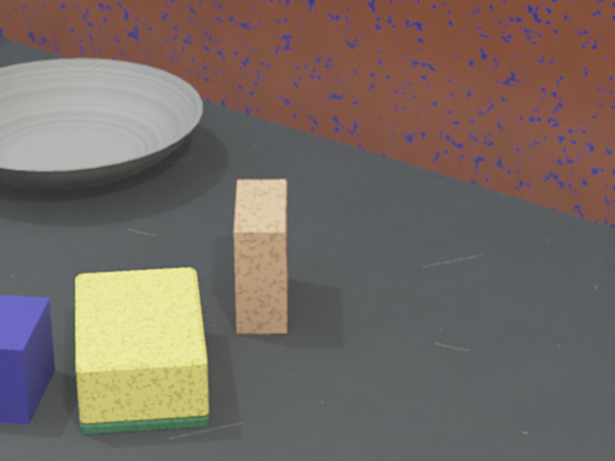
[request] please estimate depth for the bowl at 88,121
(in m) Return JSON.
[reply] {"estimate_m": 1.32}
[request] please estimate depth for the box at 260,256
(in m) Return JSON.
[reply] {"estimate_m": 1.04}
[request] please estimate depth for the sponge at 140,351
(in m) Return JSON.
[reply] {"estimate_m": 0.97}
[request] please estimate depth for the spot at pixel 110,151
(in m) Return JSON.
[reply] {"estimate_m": 1.28}
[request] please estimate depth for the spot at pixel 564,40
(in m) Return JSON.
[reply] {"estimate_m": 1.31}
